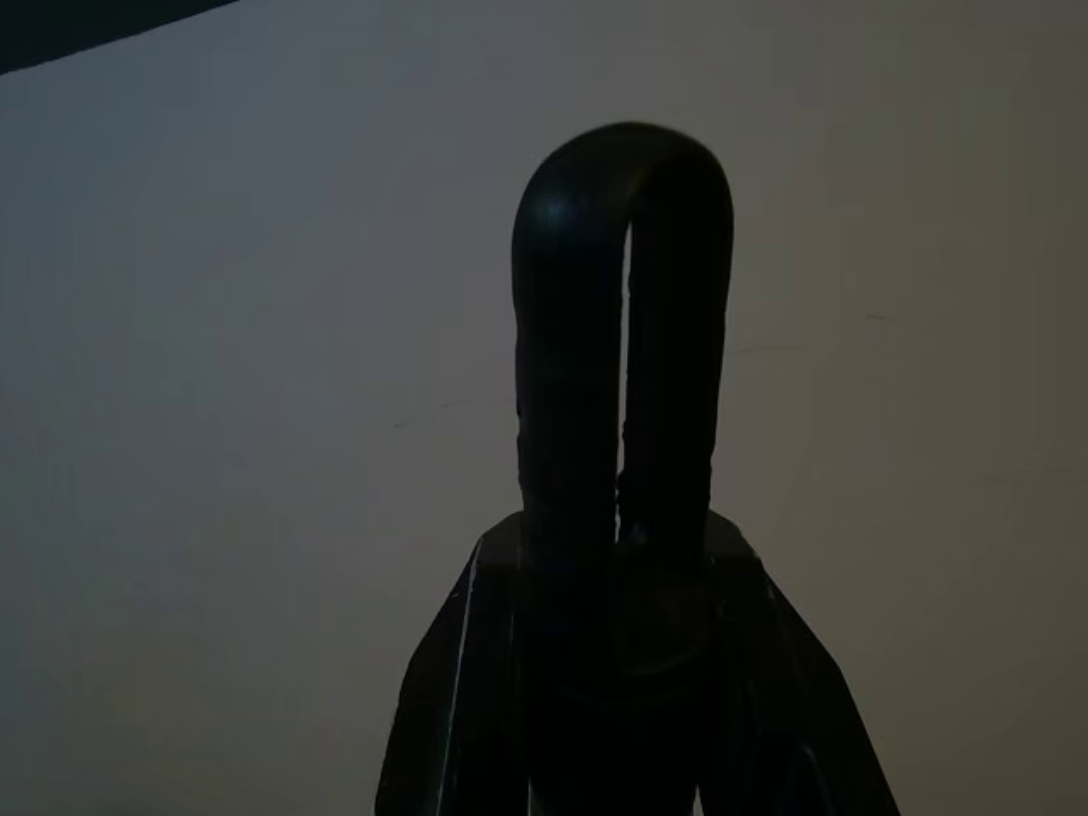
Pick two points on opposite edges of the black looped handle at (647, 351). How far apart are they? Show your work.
True size: about 2.0 cm
Opposite edges: (517, 351), (721, 351)
Apparent size = 721 - 517 = 204 px
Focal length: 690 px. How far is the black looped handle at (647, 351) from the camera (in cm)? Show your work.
Distance = focal length * true size / apparent size = 690 * 2.0 / 204 = 6.8 cm
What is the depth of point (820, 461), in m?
0.33
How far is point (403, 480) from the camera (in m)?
0.35
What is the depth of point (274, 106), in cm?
30.1
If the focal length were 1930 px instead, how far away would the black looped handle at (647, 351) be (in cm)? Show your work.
Distance = focal length * true size / apparent size = 1930 * 2.0 / 204 = 18.9 cm
